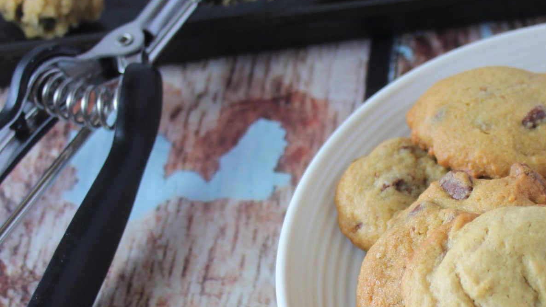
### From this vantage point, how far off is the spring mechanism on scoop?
Roughly 368 mm from the viewpoint.

